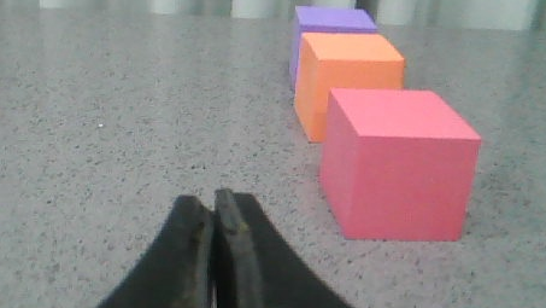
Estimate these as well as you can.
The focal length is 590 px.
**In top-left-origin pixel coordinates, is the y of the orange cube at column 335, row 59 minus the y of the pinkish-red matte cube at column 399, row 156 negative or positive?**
negative

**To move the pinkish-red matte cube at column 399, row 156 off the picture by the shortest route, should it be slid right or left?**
right

